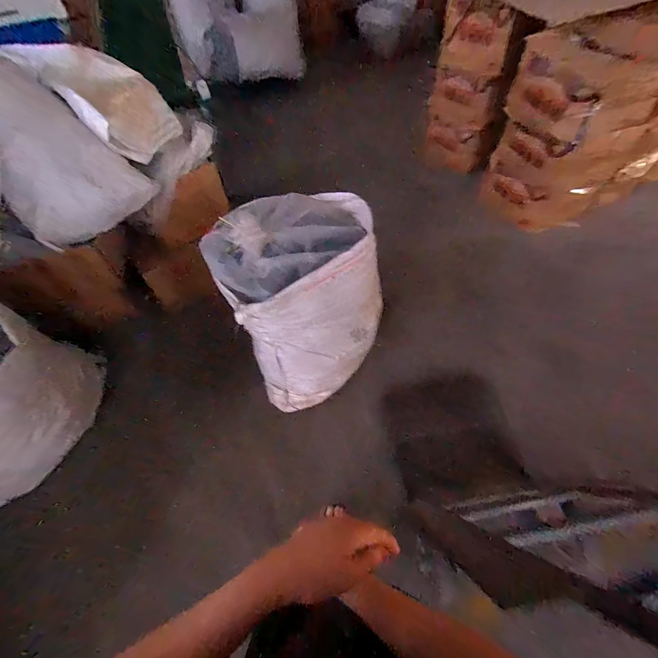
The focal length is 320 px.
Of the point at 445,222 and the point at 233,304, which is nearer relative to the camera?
the point at 233,304

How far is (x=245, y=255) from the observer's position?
1159mm

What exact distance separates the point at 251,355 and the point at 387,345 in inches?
25.54

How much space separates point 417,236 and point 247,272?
81.8cm

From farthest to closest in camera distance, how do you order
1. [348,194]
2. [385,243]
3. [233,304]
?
[385,243] → [348,194] → [233,304]

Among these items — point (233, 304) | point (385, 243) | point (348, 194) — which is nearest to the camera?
point (233, 304)

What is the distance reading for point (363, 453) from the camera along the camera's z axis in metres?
1.544

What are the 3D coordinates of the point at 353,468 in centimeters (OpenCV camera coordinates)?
(12.0, 67.6, 153.5)

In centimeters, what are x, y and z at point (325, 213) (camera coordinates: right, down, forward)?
(-1.4, -46.9, 128.6)

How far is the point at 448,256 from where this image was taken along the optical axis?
142.7cm

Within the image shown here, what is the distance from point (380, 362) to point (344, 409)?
1.006 ft

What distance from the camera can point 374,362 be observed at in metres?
1.578

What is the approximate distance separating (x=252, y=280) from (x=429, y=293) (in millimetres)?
838

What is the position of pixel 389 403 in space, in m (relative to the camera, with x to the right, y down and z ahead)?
(0.295, 0.364, 1.547)

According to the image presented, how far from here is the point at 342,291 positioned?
122.5 centimetres

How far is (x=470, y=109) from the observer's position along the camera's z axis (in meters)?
1.579

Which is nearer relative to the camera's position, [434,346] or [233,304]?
[233,304]

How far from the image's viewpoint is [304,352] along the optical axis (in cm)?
133.3

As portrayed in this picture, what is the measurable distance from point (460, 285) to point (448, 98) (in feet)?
2.966

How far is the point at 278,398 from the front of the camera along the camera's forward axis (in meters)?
1.472

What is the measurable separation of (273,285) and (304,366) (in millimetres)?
432

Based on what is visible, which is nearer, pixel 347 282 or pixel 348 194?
pixel 347 282

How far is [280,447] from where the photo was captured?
1544 mm
